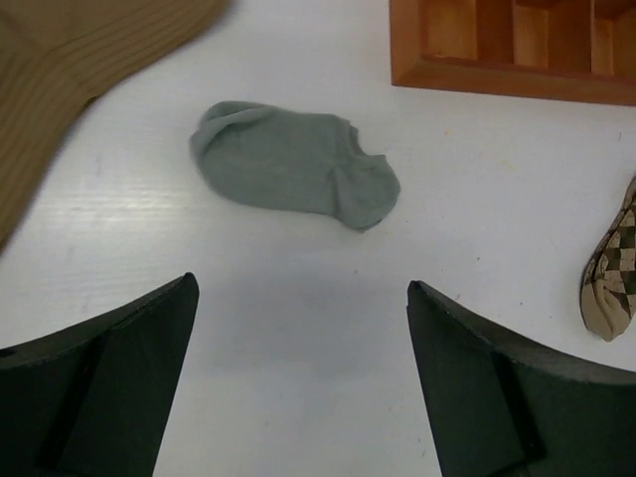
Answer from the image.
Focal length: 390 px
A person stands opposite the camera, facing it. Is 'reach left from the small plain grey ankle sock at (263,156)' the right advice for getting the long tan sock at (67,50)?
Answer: No.
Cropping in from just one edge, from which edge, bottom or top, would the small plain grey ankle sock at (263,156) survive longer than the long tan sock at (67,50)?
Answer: Top.
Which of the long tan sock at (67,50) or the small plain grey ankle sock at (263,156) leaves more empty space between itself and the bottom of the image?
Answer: The long tan sock.
